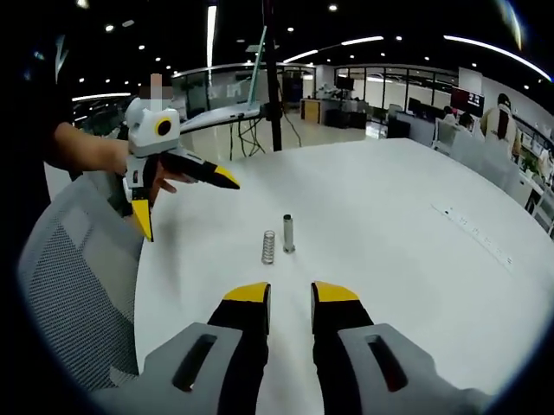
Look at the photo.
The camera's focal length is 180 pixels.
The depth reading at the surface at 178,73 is 12.5 ft.
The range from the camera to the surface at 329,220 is 1.0 ft.
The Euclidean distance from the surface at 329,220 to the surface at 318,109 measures 16.3 ft.
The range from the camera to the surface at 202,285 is 0.6 ft.
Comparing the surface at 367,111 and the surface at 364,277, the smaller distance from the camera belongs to the surface at 364,277.
